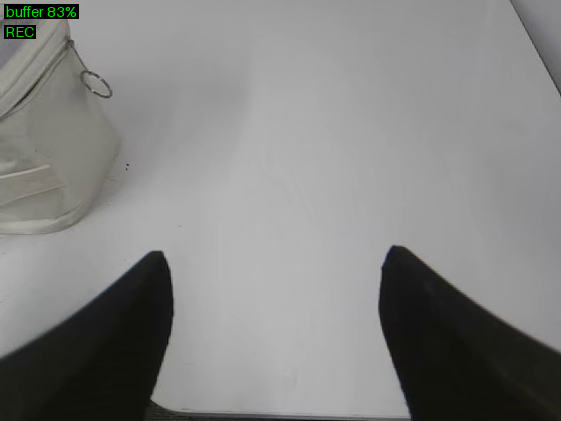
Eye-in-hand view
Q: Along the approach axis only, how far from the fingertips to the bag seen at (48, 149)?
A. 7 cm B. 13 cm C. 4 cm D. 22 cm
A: D
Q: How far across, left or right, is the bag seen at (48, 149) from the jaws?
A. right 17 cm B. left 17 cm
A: B
